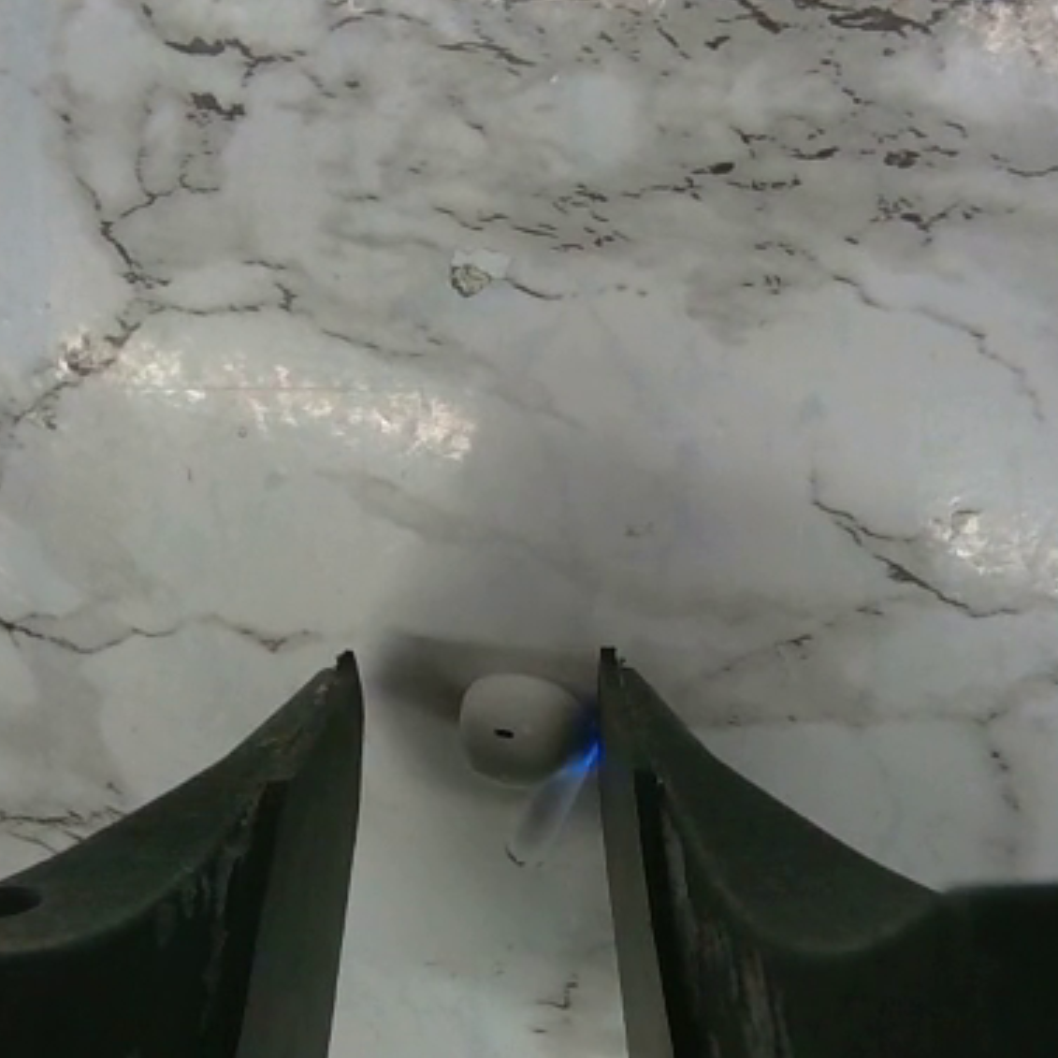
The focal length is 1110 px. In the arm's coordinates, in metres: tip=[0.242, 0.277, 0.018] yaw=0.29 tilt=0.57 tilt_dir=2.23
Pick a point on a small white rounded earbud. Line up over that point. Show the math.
Small white rounded earbud: pixel (526, 722)
Going straight down, the gripper lands at: (485, 686)
Gap right in the image: about 0.006 m
Gap up in the image: about -0.004 m
Image right, in the arm's axes = (cos(yaw), sin(yaw)) = (cos(0.29), sin(0.29)) = (0.958, 0.286)
Image up, in the arm's axes = (-sin(yaw), cos(yaw)) = (-0.286, 0.958)
Move = gap right * image right + gap up * image up = 0.006 * (0.958, 0.286) + (-0.004) * (-0.286, 0.958) = (0.007, -0.002) m
New position = tip + move = (0.242, 0.277) + (0.007, -0.002) = (0.249, 0.275) m
Length of the move = sqrt(0.007^2 + (-0.002)^2) = 0.007 m
Lined up before moving (within 0.02 m)? 0.007 < 0.02, so yes
